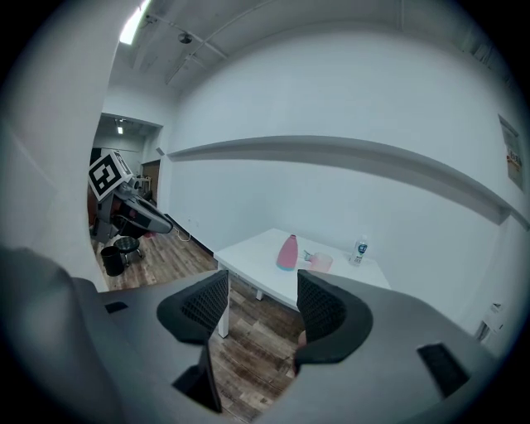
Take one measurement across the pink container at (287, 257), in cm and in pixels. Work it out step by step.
True size ~ 15.3 cm
Edges: (284, 269), (293, 234)
Size in pixels = sqrt((293 - 284)**2 + (269 - 234)**2) = 36 px
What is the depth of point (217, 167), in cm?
152.0
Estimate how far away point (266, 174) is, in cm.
114.1
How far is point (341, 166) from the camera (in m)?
0.799
